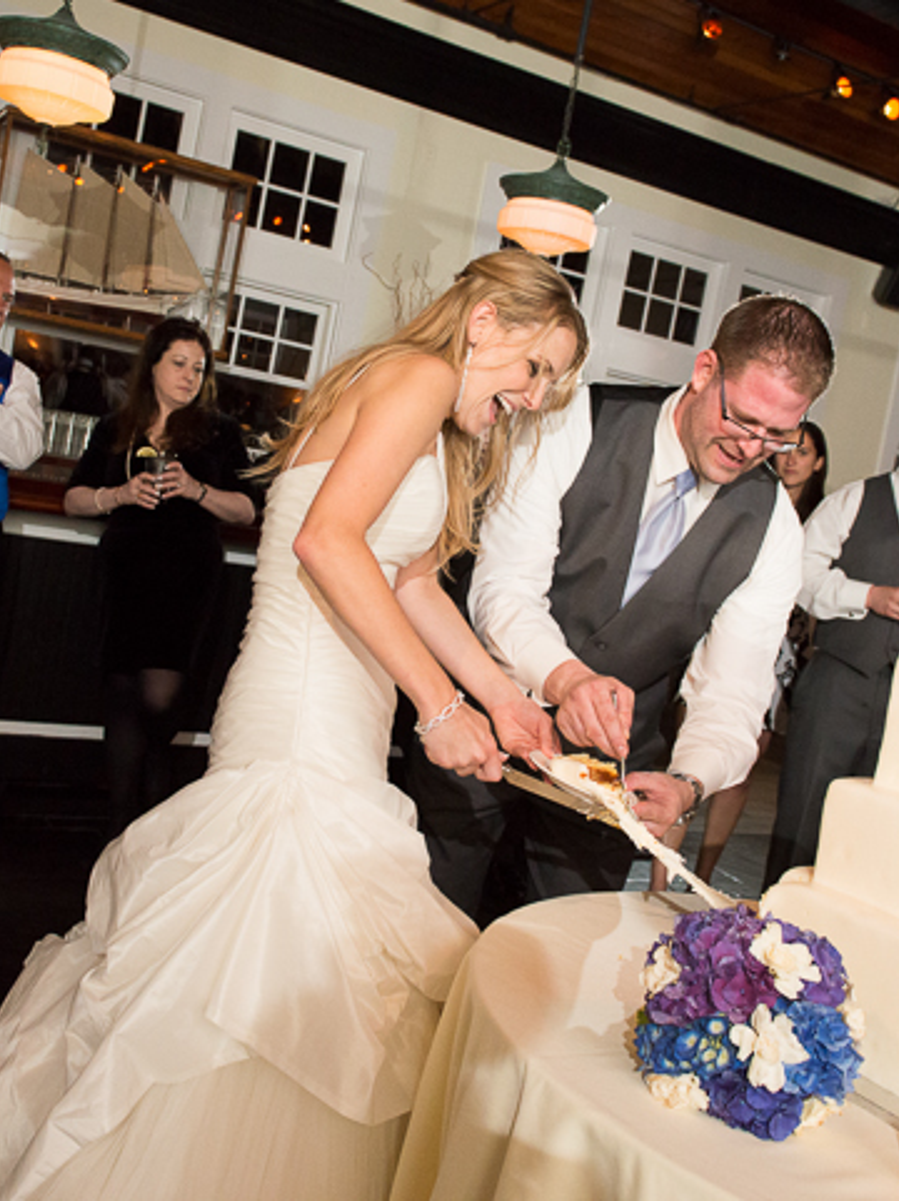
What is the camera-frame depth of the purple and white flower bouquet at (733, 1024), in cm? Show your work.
Edges: (747, 908), (747, 1131)
Physical size parallel to the image plane: about 21.9 cm
Apparent size = 1131 - 908 = 223 px
Focal length: about 1200 px
Depth = focal length * physical size / apparent size = 1200 * 21.9 / 223 = 117.8 cm
